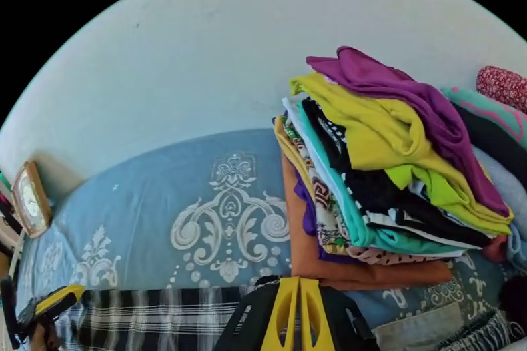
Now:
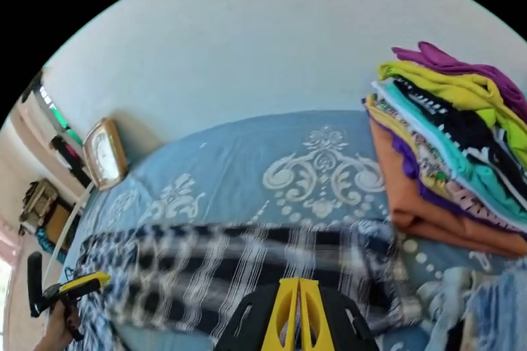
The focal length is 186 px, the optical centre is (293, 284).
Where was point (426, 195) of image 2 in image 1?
[327, 258]
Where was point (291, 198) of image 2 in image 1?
[198, 261]
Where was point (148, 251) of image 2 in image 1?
[85, 325]
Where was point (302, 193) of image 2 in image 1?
[209, 254]
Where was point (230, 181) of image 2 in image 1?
[141, 240]
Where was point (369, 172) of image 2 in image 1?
[276, 215]
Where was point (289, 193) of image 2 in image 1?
[196, 255]
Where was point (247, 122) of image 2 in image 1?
[158, 154]
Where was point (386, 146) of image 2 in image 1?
[291, 185]
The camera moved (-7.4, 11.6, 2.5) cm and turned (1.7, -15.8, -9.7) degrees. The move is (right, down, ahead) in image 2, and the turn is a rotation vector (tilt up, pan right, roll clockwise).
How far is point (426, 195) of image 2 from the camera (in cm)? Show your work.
Same point in image 1: (327, 258)
Lens distortion: too large to triangulate
Estimated depth ≈ 21.9 cm
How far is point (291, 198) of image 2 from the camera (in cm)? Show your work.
Same point in image 1: (198, 261)
Lens distortion: too large to triangulate
Estimated depth ≈ 35.6 cm
